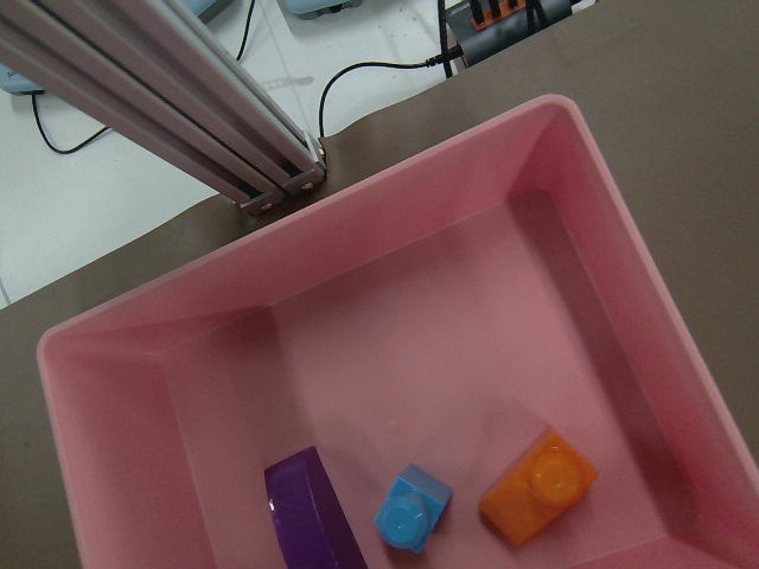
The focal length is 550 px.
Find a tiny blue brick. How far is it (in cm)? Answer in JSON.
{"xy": [412, 509], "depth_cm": 29.3}
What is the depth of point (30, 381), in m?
0.441
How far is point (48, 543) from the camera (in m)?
0.413
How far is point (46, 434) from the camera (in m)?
0.428
